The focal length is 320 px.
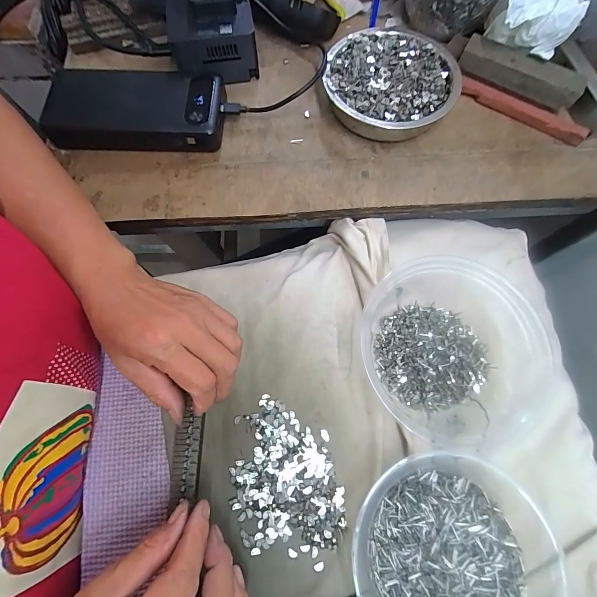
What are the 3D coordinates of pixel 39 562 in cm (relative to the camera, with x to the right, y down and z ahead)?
(-15.6, 15.9, 19.6)

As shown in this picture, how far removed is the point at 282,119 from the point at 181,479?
1.051ft

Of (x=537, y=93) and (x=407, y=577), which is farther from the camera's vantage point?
(x=537, y=93)

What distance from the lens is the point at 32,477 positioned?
0.191 m

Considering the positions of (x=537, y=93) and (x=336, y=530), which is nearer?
(x=336, y=530)

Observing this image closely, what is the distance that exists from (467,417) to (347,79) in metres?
0.311

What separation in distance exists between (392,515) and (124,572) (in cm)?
16.5

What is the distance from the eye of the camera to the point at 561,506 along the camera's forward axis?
24.1 centimetres

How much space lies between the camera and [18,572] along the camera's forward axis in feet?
0.592

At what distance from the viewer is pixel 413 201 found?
28.4 centimetres

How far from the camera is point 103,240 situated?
25.4 centimetres

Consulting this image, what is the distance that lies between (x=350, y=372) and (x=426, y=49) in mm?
305

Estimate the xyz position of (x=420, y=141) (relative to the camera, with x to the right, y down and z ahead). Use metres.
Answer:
(0.113, -0.146, 0.302)

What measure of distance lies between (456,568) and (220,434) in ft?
0.588

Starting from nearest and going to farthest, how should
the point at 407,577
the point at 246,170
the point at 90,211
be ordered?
the point at 407,577 < the point at 90,211 < the point at 246,170

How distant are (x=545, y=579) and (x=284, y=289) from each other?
28.4cm

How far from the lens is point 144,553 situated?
0.187 meters

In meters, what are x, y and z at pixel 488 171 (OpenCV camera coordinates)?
(0.174, -0.116, 0.297)

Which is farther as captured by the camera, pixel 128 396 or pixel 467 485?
pixel 128 396

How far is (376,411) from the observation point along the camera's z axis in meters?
0.262

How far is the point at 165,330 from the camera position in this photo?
21.0 centimetres

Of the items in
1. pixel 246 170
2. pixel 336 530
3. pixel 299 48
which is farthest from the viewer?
pixel 299 48

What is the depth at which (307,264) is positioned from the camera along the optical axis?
11.82 inches
